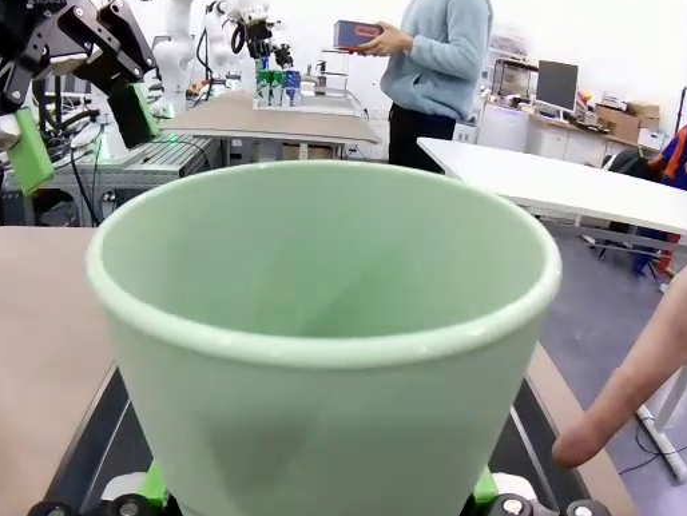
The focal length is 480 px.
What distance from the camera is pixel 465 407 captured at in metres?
0.061

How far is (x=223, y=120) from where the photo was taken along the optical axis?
4.605 feet

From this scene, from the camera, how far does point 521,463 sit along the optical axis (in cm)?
24.0

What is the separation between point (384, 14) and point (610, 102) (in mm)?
2037

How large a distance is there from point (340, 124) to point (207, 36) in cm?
208.0

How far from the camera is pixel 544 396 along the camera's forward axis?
0.985 feet

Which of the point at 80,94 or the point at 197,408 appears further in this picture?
the point at 80,94

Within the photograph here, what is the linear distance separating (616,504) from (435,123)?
162.1 cm

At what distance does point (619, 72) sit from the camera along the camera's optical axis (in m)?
3.618

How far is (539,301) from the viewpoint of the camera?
6.3cm

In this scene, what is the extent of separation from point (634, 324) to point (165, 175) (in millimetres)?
2397

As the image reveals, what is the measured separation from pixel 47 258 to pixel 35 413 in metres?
0.236

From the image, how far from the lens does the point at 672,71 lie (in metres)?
3.408

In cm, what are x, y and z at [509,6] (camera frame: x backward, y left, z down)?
(-371.5, -149.1, -225.6)

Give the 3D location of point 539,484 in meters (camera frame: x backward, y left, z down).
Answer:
(-0.226, -0.108, 0.120)

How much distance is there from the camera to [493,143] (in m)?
3.393

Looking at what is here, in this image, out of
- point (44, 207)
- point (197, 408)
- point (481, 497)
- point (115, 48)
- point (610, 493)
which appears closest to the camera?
point (197, 408)

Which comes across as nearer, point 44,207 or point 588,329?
point 44,207

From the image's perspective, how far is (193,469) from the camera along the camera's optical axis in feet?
0.221

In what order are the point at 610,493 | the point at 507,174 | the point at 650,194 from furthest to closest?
1. the point at 650,194
2. the point at 507,174
3. the point at 610,493

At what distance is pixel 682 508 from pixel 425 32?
186.0cm

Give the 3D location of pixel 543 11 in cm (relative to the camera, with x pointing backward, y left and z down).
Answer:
(-366.3, -179.3, -222.0)

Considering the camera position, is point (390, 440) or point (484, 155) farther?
point (484, 155)
